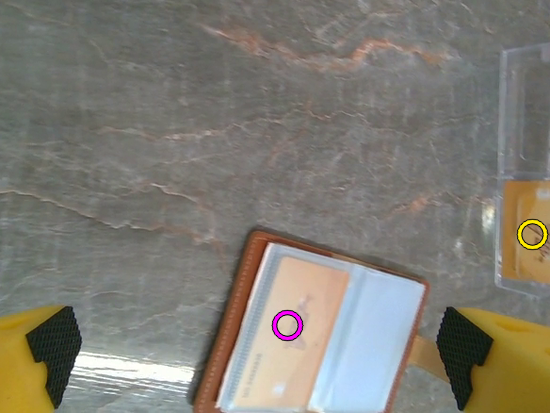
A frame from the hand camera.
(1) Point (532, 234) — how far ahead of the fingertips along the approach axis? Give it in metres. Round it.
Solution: 0.18 metres.
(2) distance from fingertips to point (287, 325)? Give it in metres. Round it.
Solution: 0.13 metres.
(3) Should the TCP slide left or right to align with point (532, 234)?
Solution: Right.
